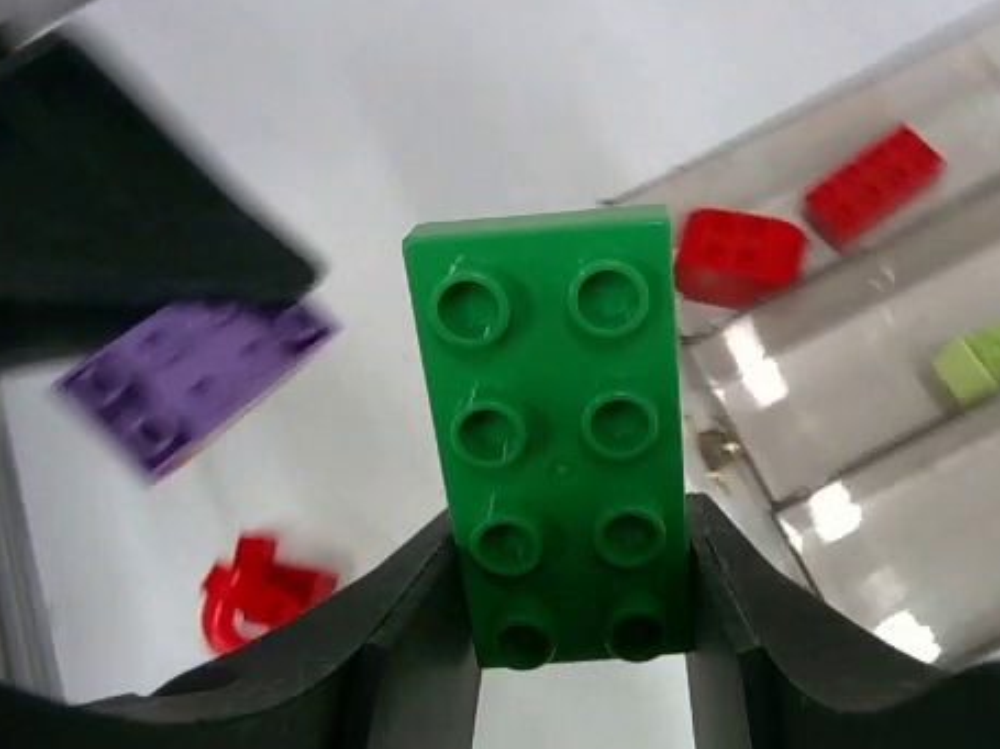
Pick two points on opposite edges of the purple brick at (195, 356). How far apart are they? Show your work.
Real span ≈ 3.1 cm
Opposite edges: (159, 312), (240, 410)
Span in pixels = √((240 - 159)² + (410 - 312)²) = 127 px
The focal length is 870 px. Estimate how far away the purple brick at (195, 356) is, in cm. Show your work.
Depth = focal length · real span / span in pixels = 870 · 3.1 / 127 = 21.2 cm
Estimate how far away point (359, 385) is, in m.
0.457
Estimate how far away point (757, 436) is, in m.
0.407
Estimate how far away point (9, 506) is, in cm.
47.2
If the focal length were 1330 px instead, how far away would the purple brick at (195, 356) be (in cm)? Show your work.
Depth = focal length · real span / span in pixels = 1330 · 3.1 / 127 = 32.5 cm
